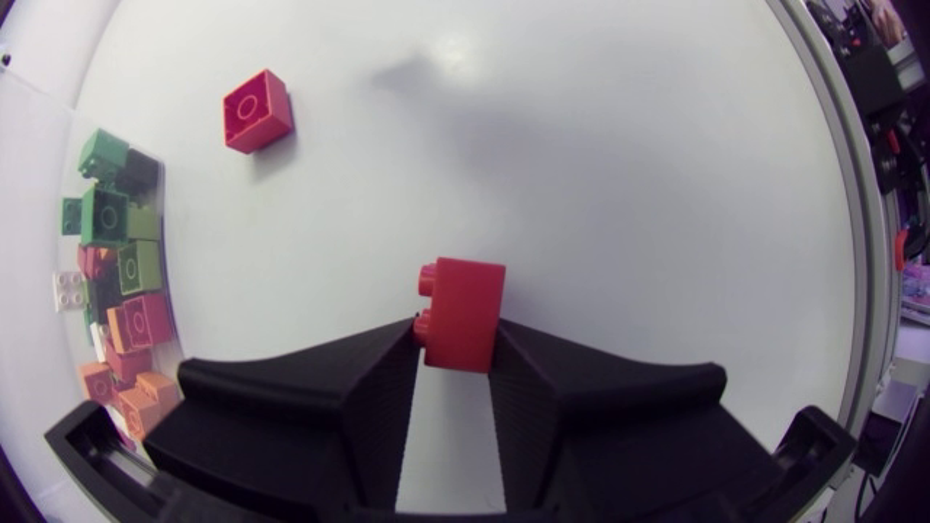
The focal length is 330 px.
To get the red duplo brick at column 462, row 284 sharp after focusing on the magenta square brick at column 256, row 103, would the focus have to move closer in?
Yes.
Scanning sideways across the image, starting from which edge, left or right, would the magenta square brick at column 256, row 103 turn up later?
Right.
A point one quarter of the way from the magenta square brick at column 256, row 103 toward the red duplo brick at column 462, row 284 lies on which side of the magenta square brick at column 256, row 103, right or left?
Right.
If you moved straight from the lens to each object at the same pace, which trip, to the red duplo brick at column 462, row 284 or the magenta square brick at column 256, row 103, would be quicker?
The red duplo brick.
